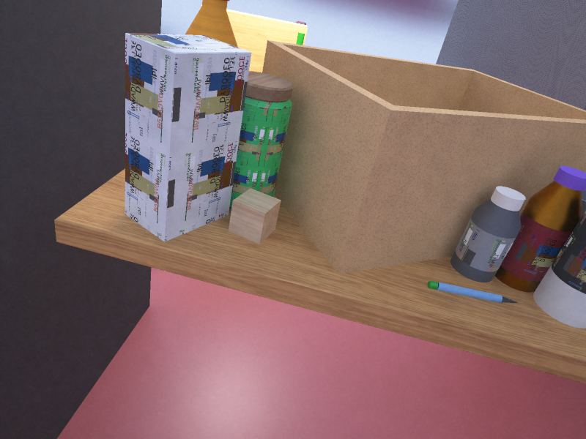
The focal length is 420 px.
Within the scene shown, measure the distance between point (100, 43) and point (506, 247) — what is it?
2.401 feet

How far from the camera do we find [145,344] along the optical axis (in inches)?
49.33

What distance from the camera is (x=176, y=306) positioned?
1.409m

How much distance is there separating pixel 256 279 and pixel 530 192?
0.343 meters

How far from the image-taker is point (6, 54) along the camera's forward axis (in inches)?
21.87

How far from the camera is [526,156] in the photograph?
0.460 metres

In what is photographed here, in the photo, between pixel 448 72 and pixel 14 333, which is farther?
pixel 14 333

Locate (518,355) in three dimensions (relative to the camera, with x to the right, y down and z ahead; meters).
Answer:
(0.214, 0.129, 0.401)

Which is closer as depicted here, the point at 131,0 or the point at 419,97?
the point at 419,97

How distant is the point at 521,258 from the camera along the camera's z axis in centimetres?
45.4

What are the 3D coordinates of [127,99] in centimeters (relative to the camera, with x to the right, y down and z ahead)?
(-14.8, -10.8, 37.9)

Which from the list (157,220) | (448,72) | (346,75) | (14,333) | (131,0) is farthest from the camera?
(131,0)

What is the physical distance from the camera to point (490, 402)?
4.354 ft

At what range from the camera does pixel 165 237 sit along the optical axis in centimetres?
41.2

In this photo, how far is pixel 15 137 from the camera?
61.0 centimetres

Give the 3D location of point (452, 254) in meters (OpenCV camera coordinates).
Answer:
(0.189, 0.042, 0.502)

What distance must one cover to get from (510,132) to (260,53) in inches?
57.57

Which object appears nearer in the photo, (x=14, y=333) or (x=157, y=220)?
(x=157, y=220)

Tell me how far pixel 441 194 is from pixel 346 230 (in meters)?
0.108

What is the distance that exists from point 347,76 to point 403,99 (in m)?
0.117

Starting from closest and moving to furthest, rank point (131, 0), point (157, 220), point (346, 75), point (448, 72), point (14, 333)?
point (157, 220), point (346, 75), point (448, 72), point (14, 333), point (131, 0)

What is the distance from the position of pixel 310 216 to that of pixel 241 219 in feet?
0.257

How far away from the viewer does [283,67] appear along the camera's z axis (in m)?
0.501
